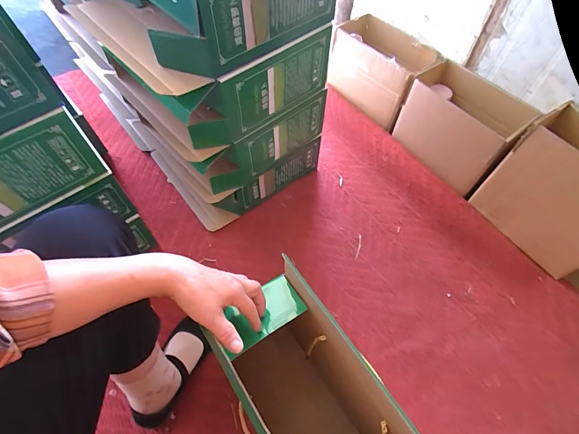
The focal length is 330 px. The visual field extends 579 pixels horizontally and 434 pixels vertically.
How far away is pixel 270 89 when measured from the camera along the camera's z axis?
2.010 ft

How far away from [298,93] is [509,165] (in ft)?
1.60

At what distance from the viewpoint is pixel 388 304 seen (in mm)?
763

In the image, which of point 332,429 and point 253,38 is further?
point 332,429

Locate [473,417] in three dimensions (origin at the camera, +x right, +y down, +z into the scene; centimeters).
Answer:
(35.6, 38.8, 63.7)

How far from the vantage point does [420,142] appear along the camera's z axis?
910 mm

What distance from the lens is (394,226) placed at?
867 millimetres

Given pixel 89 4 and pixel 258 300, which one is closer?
pixel 258 300

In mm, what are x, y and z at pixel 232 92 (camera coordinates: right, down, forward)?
(-99, -215, 570)

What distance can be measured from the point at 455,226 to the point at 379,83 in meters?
0.44

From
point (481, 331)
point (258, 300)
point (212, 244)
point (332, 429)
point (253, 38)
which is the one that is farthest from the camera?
point (212, 244)

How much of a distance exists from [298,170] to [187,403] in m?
0.60

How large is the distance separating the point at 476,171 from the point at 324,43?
47.6 cm

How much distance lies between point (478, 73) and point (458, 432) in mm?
804

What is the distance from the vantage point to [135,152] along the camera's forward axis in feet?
3.25

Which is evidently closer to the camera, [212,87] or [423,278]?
[212,87]

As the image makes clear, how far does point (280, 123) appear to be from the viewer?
27.88 inches

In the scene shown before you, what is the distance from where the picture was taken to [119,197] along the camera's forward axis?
2.090 ft

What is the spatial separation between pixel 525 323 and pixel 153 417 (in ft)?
2.57

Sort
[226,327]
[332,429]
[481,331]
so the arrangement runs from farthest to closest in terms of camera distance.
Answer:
[481,331] > [332,429] > [226,327]

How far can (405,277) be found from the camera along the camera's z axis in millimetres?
801

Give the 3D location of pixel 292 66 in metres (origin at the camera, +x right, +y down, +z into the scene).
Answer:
(0.005, -0.283, 0.619)

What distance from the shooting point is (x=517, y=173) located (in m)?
0.72
